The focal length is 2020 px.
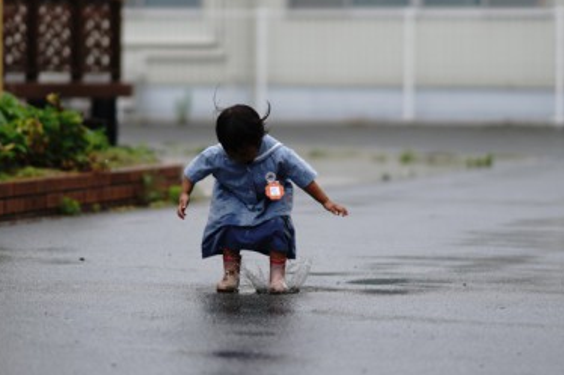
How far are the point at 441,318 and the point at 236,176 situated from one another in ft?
4.85

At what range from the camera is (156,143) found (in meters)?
24.2

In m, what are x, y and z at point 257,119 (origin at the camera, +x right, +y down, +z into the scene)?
(-0.12, -0.33, 9.80)

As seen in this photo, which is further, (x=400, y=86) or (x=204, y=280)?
(x=400, y=86)

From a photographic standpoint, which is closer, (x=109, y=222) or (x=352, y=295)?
(x=352, y=295)

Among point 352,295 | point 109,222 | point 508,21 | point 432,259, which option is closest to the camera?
point 352,295

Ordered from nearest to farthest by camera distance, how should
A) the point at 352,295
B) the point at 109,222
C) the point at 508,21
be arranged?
the point at 352,295, the point at 109,222, the point at 508,21

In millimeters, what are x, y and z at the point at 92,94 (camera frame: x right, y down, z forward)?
(-1904, -941, 20372)

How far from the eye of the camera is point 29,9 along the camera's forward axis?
1920 cm

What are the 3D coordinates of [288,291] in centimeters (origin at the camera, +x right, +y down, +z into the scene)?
(3, 51, 991)

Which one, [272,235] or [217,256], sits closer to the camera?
[272,235]

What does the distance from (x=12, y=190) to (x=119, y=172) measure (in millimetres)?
1737

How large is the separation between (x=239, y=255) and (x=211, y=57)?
65.8 ft

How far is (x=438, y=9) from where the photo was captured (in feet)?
95.9

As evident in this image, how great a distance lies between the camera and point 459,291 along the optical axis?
1004cm

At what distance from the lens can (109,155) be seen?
1679 cm

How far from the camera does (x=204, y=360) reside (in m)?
7.70

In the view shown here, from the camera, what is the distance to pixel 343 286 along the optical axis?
33.6 ft

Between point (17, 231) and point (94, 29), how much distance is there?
7.45 m

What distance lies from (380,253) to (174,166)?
4637 mm

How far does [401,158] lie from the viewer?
21962 mm

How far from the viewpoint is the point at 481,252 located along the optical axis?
1211cm

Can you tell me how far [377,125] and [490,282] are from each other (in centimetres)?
1850
